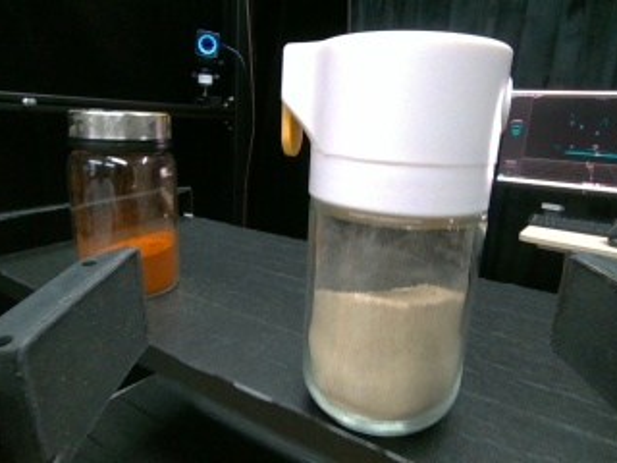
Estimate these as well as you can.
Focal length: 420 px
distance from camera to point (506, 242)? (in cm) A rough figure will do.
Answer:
Around 166 centimeters.
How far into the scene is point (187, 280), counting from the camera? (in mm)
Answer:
256 millimeters, roughly.
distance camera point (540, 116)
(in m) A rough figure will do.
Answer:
That's 1.53 meters.
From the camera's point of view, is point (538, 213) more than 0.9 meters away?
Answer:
Yes.
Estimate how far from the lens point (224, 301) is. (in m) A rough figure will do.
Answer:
It's about 0.23 meters away.
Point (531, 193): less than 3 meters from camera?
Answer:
Yes.
